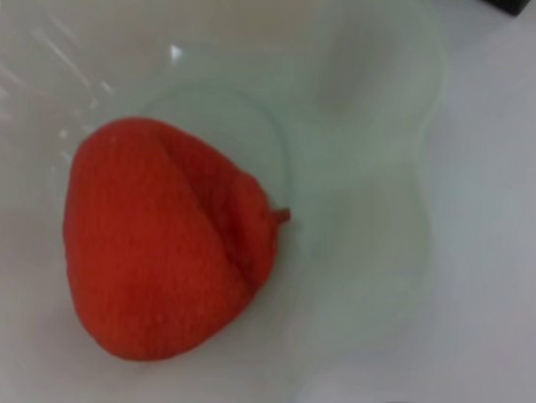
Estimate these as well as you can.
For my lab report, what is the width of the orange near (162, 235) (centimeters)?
It's about 7.5 cm across.
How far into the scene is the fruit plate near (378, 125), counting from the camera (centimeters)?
21.1 cm, roughly.
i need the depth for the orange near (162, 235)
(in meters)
The orange near (162, 235) sits about 0.189 m away.
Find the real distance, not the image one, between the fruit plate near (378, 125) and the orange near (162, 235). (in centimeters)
Approximately 8.6 cm.
